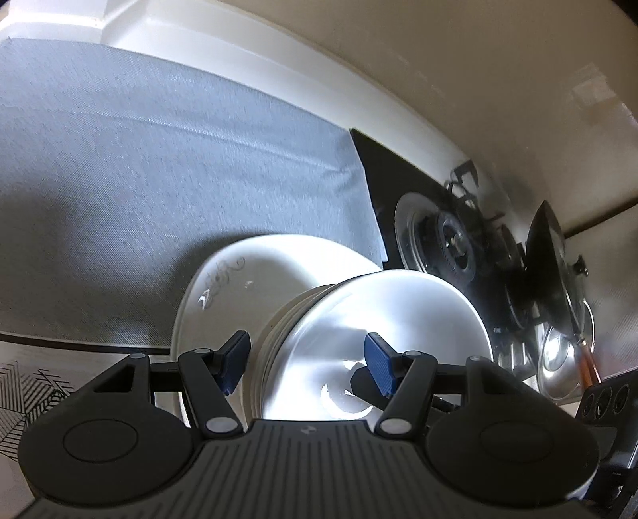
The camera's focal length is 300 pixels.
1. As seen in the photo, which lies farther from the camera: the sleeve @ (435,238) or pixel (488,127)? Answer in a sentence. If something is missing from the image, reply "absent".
absent
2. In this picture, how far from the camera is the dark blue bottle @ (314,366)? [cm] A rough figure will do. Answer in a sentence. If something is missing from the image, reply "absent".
absent
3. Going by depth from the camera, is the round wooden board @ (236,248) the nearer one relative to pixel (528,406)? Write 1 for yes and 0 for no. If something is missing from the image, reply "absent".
absent
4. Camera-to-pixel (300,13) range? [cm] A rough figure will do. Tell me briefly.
Somewhere near 30 centimetres.
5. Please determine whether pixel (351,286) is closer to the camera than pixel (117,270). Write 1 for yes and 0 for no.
1
